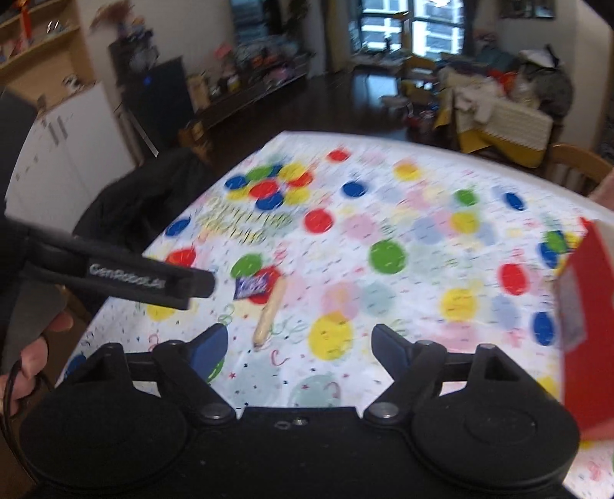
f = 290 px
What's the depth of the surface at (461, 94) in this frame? About 4.4 ft
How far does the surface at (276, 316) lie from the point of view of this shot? About 0.9 ft
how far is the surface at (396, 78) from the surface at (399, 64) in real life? About 0.6 ft
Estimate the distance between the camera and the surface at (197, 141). About 6.7 ft
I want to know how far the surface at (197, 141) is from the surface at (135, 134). About 1.8 ft
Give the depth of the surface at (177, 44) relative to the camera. About 6.2 ft
